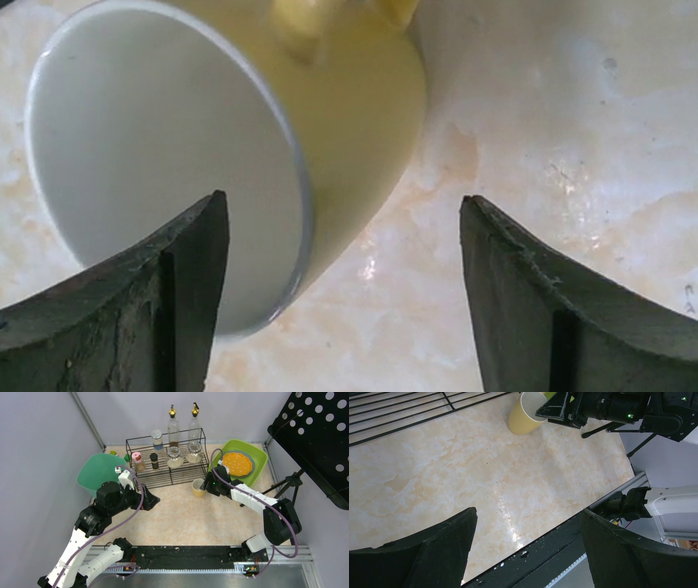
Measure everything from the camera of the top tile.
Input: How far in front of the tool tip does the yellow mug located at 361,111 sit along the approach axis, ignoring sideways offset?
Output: 0.015 m.
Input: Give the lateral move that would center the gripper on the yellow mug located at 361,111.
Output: 0.004 m right.
